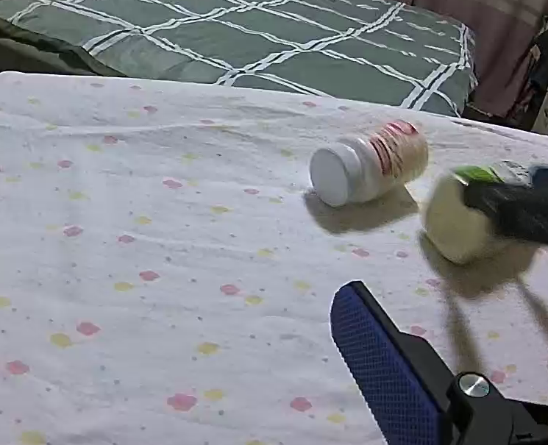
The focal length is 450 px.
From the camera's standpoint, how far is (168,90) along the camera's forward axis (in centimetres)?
33.4

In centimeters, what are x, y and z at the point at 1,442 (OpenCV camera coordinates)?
(-9.5, 8.8, 13.5)

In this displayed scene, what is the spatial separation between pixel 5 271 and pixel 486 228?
267 mm

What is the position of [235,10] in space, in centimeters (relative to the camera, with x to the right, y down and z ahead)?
(-9.6, -66.6, 132.5)

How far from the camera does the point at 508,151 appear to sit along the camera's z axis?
0.404 m

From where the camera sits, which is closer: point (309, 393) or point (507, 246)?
point (309, 393)

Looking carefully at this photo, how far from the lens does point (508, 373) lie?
0.223m

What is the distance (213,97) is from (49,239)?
178mm

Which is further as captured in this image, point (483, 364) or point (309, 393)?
point (483, 364)

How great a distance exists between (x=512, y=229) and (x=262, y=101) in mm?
222

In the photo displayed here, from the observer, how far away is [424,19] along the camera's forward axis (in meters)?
1.816

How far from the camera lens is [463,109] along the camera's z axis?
1081 millimetres

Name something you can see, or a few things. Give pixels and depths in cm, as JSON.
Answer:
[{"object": "bed", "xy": [189, 15], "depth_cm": 119.6}]

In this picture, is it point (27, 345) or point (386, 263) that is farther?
point (386, 263)

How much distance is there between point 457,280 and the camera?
0.895 ft

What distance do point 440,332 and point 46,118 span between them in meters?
0.293

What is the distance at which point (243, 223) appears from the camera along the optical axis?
267 mm

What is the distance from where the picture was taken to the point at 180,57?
36.67 inches
